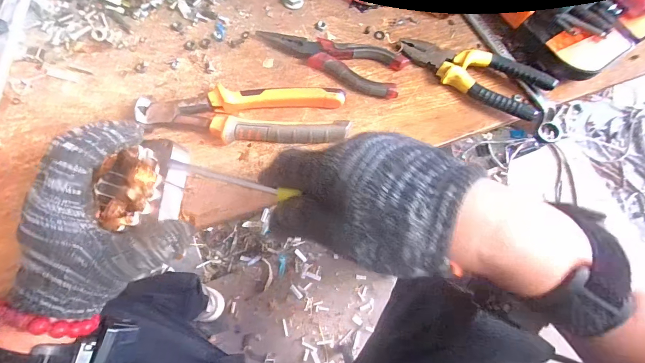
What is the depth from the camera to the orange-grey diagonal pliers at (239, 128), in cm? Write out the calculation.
Edge pixels: (134, 115), (350, 121)
Physical size across the line of sight ≈ 20.6 cm
Size in the image = sqrt((350 - 134)^2 + (121 - 115)^2) = 216 px
Focal length ≈ 340 px
Depth = focal length * physical size / size in the image = 340 * 20.6 / 216 = 32.4 cm
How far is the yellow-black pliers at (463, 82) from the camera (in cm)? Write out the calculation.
Edge pixels: (398, 51), (535, 108)
Physical size across the line of sight ≈ 15.2 cm
Size in the image = sqrt((535 - 398)^2 + (108 - 51)^2) = 148 px
Depth = focal length * physical size / size in the image = 340 * 15.2 / 148 = 34.9 cm
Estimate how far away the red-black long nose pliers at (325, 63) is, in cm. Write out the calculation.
Edge pixels: (259, 30), (399, 70)
Physical size across the line of sight ≈ 15.1 cm
Size in the image = sqrt((399 - 259)^2 + (70 - 30)^2) = 146 px
Depth = focal length * physical size / size in the image = 340 * 15.1 / 146 = 35.2 cm
